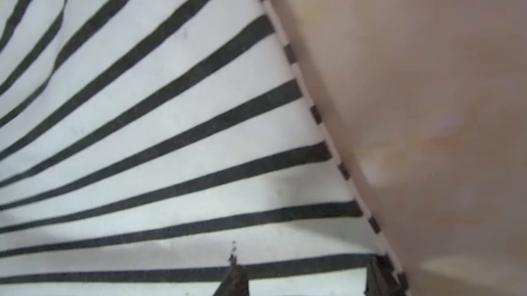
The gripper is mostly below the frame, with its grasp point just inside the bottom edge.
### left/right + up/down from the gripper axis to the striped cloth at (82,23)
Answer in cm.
You'd move 9.0 centimeters to the left and 6.0 centimeters up.

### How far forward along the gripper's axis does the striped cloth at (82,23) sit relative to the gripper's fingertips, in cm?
Still 6.5 centimeters.

